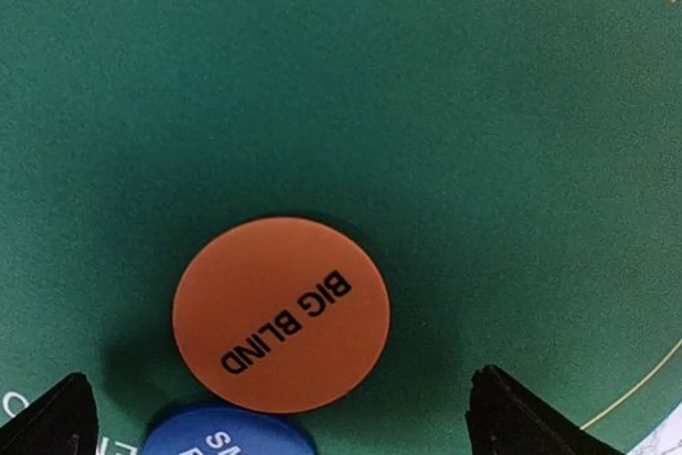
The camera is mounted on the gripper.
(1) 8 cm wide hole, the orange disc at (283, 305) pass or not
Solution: Yes.
